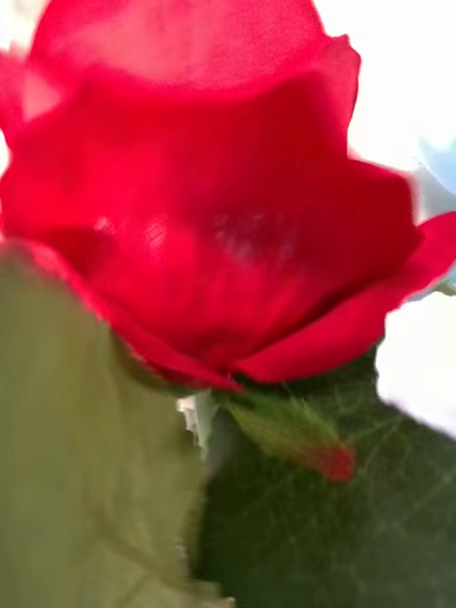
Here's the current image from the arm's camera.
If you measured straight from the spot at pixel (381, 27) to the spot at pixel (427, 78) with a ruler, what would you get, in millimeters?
approximately 21 millimeters

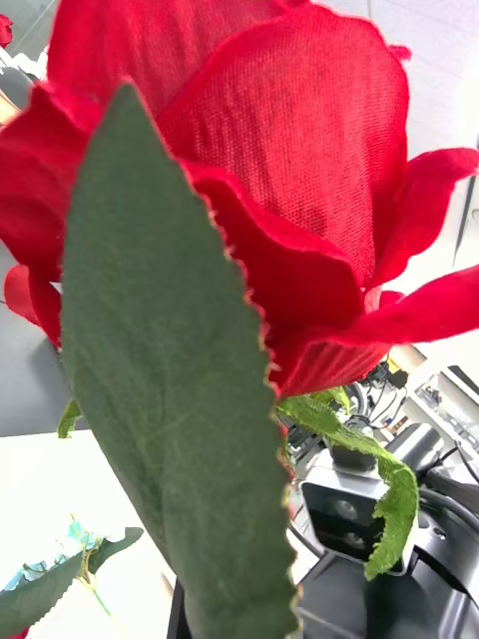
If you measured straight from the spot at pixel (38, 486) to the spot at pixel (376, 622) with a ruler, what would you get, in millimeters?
approximately 492 millimeters

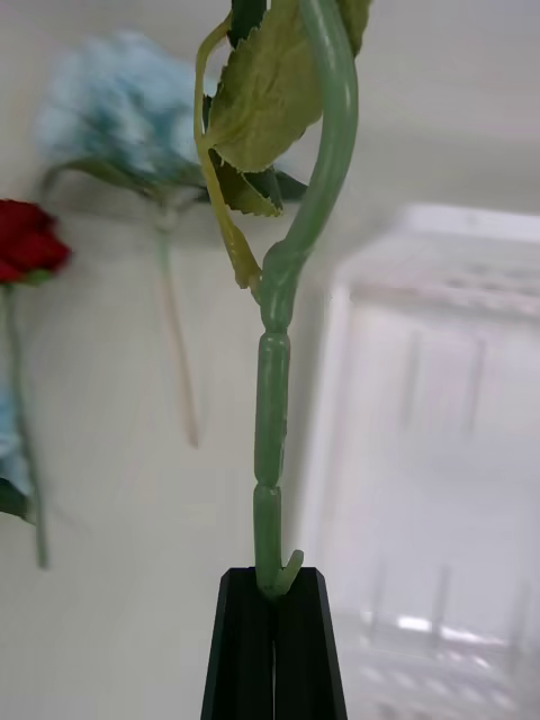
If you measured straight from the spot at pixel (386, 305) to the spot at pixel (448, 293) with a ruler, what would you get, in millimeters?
approximately 48 millimeters

